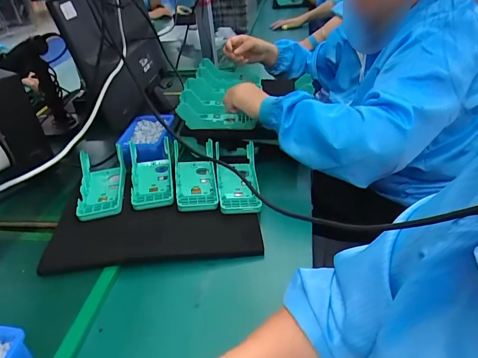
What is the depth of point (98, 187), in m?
0.645
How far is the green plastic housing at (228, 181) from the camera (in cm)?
69.0
